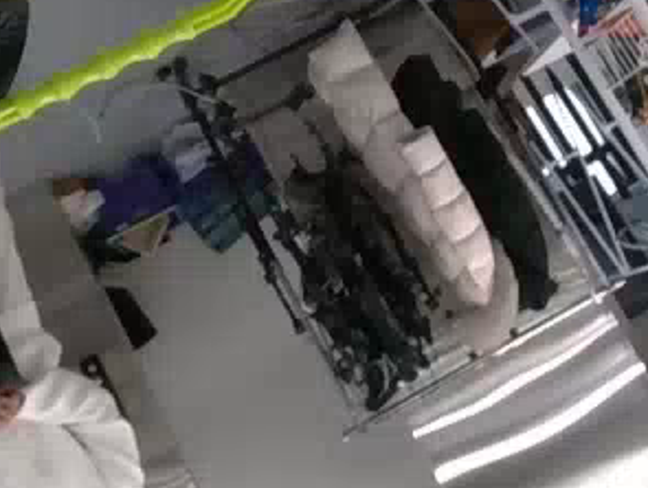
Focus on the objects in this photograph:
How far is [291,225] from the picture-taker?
11.133ft

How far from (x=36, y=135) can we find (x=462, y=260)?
166.8 centimetres

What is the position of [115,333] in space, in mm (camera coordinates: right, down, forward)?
(-899, 377, 3747)

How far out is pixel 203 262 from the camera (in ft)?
16.633

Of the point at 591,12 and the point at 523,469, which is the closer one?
the point at 591,12

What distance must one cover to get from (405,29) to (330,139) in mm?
755

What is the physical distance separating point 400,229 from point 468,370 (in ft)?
2.155

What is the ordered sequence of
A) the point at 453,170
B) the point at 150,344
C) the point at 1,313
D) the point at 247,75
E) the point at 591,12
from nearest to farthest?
the point at 591,12 → the point at 1,313 → the point at 453,170 → the point at 247,75 → the point at 150,344

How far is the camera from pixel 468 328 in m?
3.435

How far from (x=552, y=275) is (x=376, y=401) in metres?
0.908

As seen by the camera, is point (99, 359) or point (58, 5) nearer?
point (58, 5)

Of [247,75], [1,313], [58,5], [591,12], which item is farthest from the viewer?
[247,75]

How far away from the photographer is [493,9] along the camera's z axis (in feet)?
12.485

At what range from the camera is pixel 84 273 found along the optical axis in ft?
12.246

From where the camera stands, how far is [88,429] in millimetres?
2085

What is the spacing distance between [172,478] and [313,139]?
1.585 meters

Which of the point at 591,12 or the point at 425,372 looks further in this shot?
the point at 425,372

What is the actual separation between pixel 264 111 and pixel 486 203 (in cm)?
113.1

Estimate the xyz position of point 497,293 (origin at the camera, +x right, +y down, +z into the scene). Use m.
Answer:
(0.642, 0.176, 3.297)

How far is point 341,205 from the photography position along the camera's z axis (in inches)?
122.53

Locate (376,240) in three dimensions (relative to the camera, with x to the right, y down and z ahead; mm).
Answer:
(200, -19, 3369)

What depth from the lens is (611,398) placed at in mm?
3773

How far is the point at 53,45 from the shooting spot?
262.2cm
